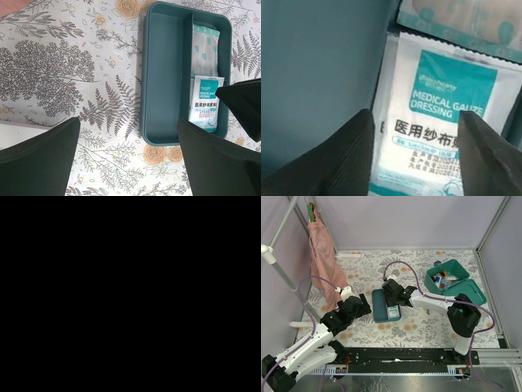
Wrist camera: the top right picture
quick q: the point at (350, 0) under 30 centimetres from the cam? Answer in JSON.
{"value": true}

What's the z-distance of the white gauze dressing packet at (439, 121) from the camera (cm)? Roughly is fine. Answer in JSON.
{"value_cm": 21}

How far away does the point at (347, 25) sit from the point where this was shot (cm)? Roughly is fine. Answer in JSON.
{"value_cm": 22}

